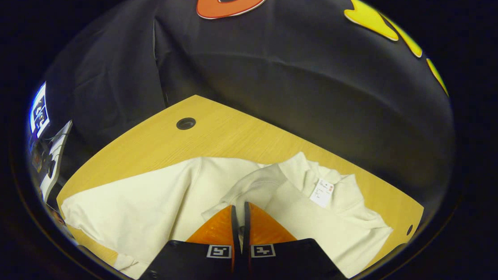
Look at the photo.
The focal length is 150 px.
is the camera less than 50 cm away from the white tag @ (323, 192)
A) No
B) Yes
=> B
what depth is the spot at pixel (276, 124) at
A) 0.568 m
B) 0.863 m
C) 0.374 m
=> C
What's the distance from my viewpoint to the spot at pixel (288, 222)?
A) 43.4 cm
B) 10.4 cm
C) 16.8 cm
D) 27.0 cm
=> C
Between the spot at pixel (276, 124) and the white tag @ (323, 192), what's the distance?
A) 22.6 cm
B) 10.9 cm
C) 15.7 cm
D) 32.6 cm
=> A
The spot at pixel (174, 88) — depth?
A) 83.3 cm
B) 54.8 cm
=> B
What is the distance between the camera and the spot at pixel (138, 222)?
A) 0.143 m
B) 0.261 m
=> A
